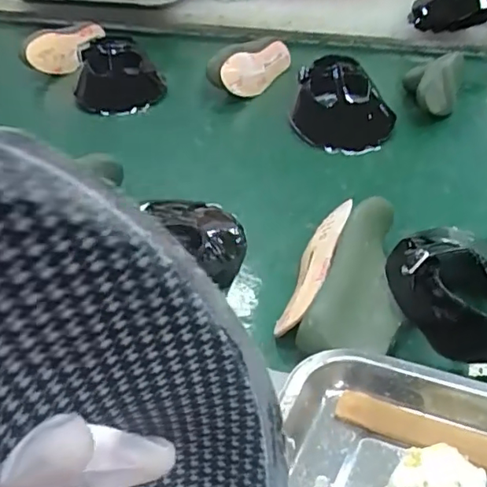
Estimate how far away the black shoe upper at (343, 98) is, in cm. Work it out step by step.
Edges: (290, 117), (396, 116)
True size ≈ 14.4 cm
Apparent size = √((396 − 290)² + (117 − 116)²) = 106 px
Focal length ≈ 570 px
Depth = focal length × true size / apparent size = 570 × 14.4 / 106 = 77.4 cm
